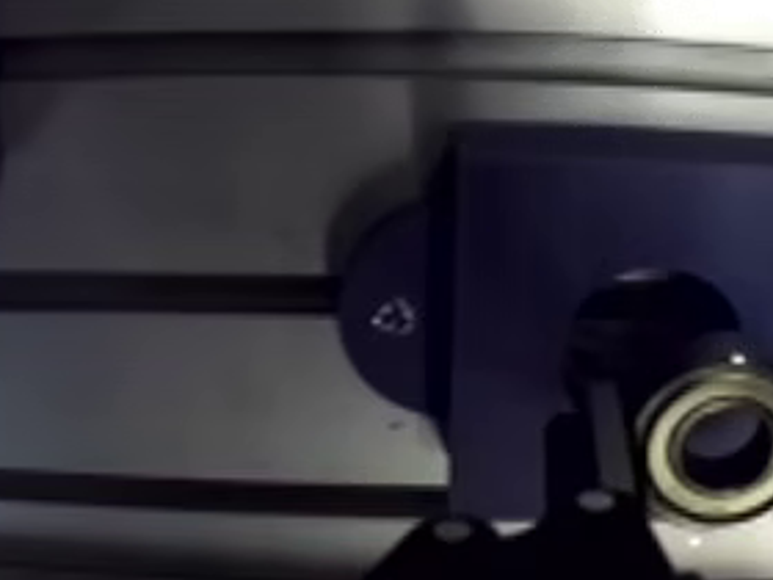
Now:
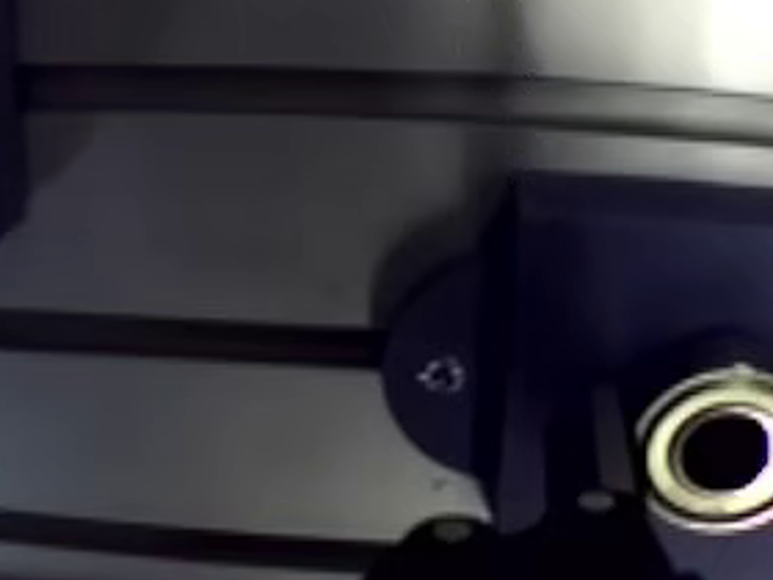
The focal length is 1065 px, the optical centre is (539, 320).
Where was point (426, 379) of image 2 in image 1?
[379, 323]
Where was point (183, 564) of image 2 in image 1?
[159, 513]
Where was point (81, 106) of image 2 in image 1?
[51, 76]
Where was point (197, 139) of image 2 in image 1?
[160, 102]
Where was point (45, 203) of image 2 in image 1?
[19, 168]
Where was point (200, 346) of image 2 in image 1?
[168, 300]
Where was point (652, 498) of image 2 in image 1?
moved
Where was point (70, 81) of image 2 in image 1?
[40, 53]
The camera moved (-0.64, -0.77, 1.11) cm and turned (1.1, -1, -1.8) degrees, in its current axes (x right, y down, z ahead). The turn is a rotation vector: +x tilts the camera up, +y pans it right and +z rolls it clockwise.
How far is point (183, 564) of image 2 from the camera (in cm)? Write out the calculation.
Same point in image 1: (159, 513)
Lens distortion: too large to triangulate
Estimated depth ~ 22.3 cm
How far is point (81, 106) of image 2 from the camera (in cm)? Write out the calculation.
Same point in image 1: (51, 76)
Lens distortion: too large to triangulate
Estimated depth ~ 18.3 cm
